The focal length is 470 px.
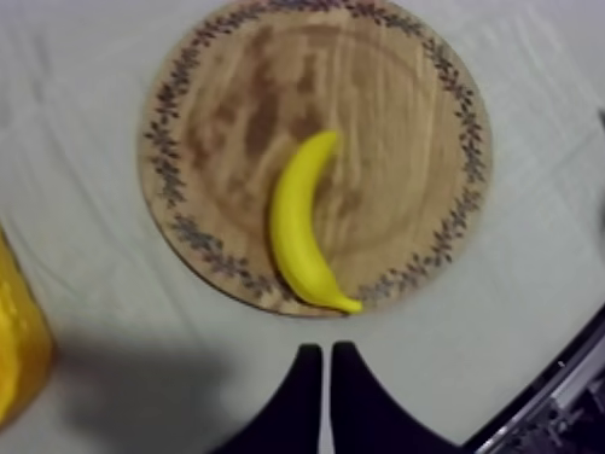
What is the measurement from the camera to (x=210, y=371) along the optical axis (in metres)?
0.379

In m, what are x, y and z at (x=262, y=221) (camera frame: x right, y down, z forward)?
(-0.034, -0.005, 0.397)

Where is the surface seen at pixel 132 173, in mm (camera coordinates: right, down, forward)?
(-155, -49, 403)

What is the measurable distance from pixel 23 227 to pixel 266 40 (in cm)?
29.5

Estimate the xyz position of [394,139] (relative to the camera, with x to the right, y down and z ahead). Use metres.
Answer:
(0.084, -0.080, 0.418)

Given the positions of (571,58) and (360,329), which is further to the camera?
(571,58)

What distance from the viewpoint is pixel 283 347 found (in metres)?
0.385

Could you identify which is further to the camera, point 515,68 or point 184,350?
point 515,68

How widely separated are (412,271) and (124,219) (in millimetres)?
255

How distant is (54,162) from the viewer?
40.0 centimetres

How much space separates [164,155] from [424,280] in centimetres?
25.1

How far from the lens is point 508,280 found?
1.330ft

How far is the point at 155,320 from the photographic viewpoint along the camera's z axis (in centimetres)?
38.3

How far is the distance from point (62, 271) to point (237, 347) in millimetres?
175

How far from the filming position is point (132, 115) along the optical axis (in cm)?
41.3

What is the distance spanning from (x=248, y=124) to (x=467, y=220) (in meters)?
0.215

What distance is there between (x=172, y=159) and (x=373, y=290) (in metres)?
0.208

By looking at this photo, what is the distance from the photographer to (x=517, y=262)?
0.409 metres

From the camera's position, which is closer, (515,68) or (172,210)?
(172,210)

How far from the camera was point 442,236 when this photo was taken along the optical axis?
0.397m

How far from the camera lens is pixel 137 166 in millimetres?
404
